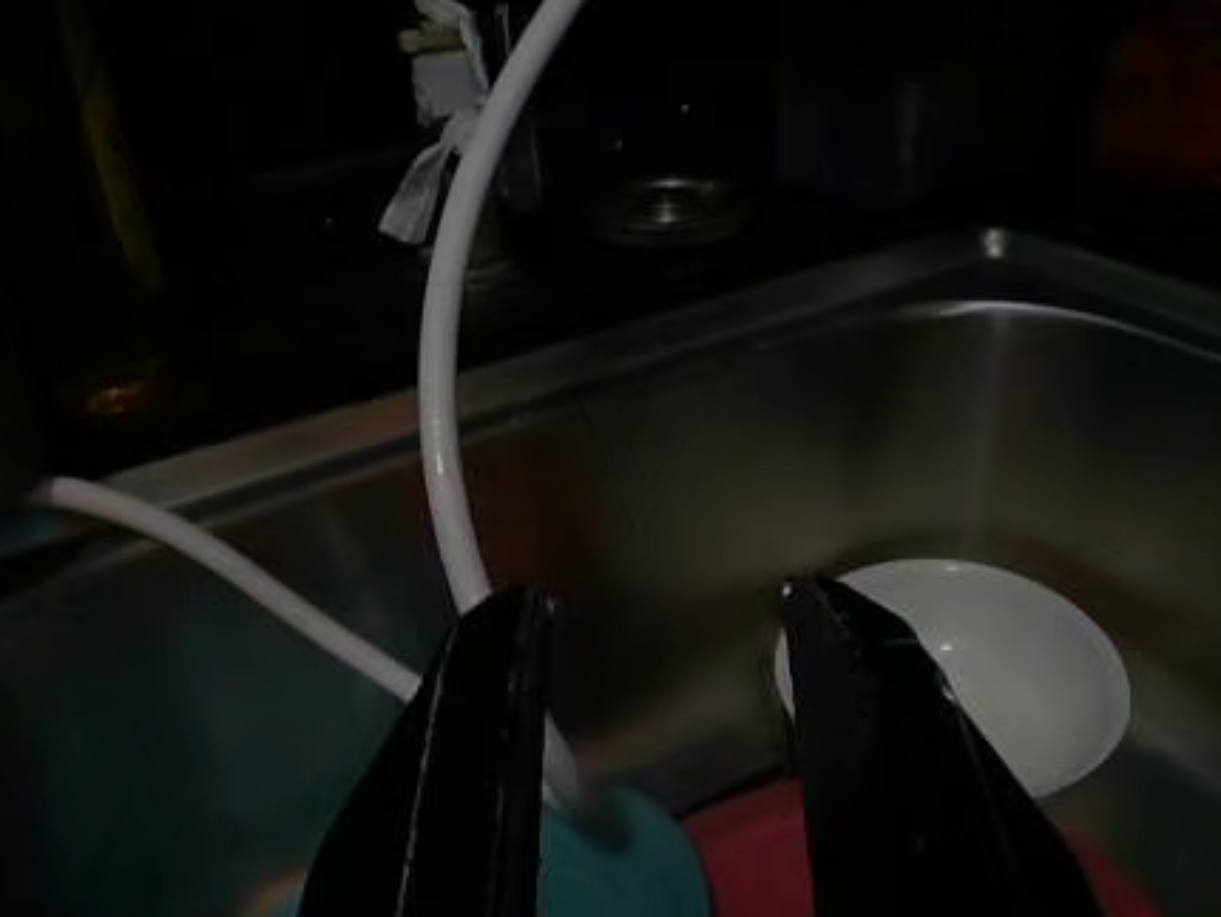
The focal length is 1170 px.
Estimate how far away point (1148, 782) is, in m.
0.51
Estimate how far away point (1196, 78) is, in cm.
52.5
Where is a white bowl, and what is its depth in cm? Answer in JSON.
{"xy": [1035, 668], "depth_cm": 51.0}
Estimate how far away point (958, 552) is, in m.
0.58
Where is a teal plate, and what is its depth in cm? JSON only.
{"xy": [623, 895], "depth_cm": 42.3}
